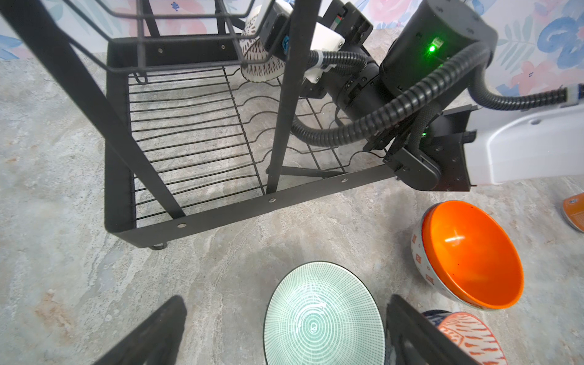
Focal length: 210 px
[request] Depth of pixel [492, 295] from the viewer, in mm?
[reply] 237 mm
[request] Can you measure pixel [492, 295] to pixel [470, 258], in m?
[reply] 0.047 m
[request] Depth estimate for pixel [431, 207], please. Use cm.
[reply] 26.7 cm
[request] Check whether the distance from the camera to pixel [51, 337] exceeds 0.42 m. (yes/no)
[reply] no
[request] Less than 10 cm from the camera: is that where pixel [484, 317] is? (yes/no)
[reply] no
